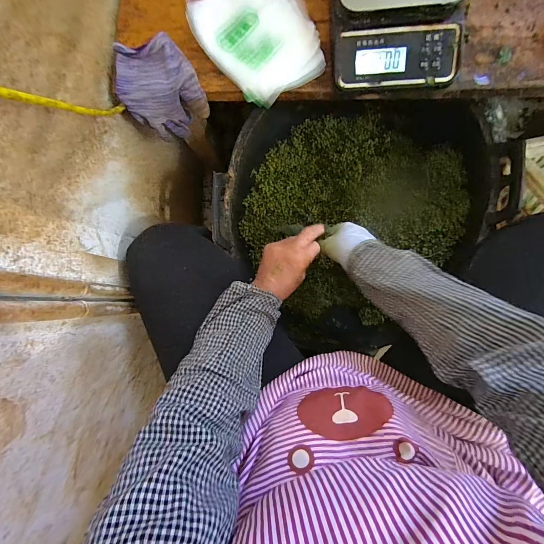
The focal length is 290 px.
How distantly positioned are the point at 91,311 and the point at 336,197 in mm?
468

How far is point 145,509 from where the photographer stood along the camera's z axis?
196 mm

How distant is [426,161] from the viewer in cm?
53.7

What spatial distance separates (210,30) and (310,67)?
140mm

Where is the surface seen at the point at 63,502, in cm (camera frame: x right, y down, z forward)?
(-23.9, 26.5, 33.2)

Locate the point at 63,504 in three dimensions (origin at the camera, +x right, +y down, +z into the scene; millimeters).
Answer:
(-240, 267, 333)

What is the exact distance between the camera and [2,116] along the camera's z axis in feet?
0.862

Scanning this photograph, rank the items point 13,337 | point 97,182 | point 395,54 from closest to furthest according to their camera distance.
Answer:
1. point 13,337
2. point 395,54
3. point 97,182

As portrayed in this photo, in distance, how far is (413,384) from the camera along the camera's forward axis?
371 mm

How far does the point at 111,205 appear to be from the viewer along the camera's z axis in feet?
1.384

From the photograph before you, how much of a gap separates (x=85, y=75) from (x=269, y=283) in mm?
355

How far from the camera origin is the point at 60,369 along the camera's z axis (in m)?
0.327

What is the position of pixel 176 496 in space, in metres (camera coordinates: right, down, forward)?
(-0.068, 0.160, 0.206)

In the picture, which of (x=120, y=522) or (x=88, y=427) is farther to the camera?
(x=88, y=427)

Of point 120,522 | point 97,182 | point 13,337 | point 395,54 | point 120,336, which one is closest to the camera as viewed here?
point 120,522

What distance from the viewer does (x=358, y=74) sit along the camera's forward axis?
0.362 meters

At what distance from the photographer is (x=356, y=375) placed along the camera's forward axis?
37.0cm

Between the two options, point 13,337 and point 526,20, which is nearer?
point 13,337

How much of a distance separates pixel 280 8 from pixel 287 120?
20.9 centimetres

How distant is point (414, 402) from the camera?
353 millimetres

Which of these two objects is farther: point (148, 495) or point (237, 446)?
point (237, 446)

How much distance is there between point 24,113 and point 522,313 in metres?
0.499

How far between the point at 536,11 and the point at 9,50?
0.613 metres
